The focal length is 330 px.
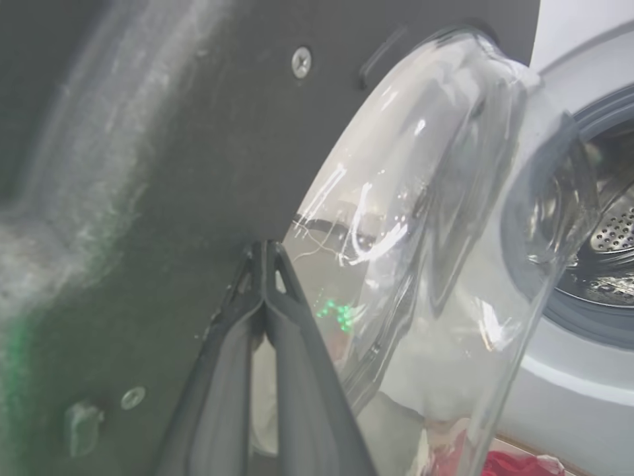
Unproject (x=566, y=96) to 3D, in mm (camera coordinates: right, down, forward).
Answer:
(277, -157, 377)

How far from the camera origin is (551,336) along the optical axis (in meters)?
0.496

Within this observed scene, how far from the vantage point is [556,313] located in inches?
18.98

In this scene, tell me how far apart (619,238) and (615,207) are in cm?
4.2

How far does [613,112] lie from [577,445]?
496 mm

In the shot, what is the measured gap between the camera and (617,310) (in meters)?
0.462

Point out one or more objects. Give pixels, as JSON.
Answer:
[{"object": "slick glass bowl", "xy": [438, 232]}]

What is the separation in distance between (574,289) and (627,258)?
70 millimetres

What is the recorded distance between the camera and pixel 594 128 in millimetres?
381

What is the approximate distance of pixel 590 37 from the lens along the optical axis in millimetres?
334

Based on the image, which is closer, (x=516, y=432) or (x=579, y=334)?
(x=579, y=334)

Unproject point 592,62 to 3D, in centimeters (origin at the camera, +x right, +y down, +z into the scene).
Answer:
(28.9, -18.5, 35.3)

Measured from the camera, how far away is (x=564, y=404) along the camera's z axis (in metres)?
0.514

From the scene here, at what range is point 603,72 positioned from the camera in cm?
35.5

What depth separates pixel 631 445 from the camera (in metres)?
0.498

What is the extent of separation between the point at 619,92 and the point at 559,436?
1.652ft
